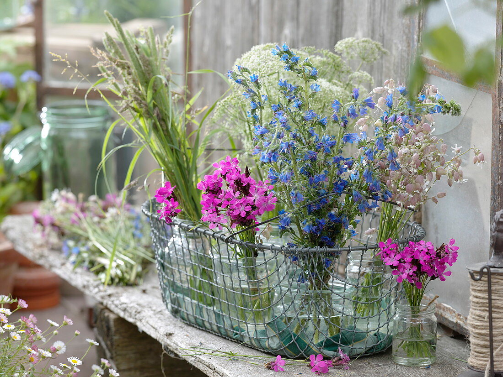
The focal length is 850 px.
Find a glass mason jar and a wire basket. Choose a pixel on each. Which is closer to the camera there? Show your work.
Glass mason jar: at (74, 147), depth: about 205.1 cm
Wire basket: at (278, 290), depth: about 124.0 cm
Depths: 124.0 < 205.1
Answer: wire basket
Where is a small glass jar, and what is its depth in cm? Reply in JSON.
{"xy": [371, 292], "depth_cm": 121.2}
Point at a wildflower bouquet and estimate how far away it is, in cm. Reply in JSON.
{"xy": [308, 177], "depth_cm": 116.8}
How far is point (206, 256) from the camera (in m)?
1.300
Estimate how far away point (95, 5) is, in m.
2.684
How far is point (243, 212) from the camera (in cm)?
118.3
